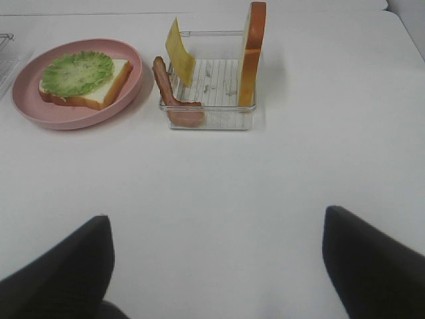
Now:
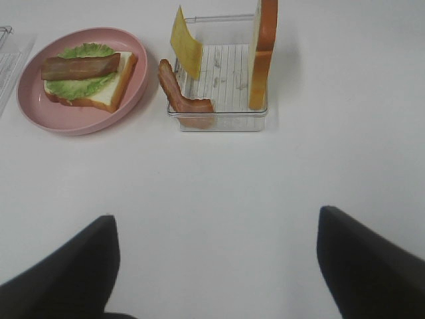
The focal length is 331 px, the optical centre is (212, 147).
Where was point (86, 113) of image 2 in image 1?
[79, 111]
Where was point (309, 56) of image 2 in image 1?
[294, 70]
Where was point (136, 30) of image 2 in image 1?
[133, 45]
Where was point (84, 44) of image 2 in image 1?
[82, 52]
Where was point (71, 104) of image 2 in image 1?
[64, 102]
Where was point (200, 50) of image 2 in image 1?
[193, 62]
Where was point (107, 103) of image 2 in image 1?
[100, 101]
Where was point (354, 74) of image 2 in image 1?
[336, 85]
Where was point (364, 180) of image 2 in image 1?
[348, 173]
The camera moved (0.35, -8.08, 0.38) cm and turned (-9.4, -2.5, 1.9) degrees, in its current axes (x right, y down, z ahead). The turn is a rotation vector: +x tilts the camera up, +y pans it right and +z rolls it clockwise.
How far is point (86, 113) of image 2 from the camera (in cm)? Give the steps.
Same point in image 1: (79, 111)
Lens distortion: small
Corrected for the turn = (79, 111) rotated by (9.4, 2.5, -1.9) degrees = (90, 60)
Shift in y = 60 - 113 = -53 px
Pixels from centre = 60 - 147 = -87 px
Depth = (focal length × move down - pixels from centre × move ahead) / shift = (331 × (-8.08) - (-87) × 0.38) / (-53) = (-2674.48 - (-33.06)) / (-53) = -2641.42 / (-53) = 49.8 cm
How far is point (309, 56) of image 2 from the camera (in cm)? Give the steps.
Same point in image 1: (294, 70)
Lens distortion: small
Corrected for the turn = (294, 70) rotated by (9.4, 2.5, -1.9) degrees = (311, 5)
Shift in y = 5 - 56 = -51 px
Pixels from centre = 5 - 147 = -142 px
Depth = (focal length × move down - pixels from centre × move ahead) / shift = (331 × (-8.08) - (-142) × 0.38) / (-51) = (-2674.48 - (-53.96)) / (-51) = -2620.52 / (-51) = 51.4 cm
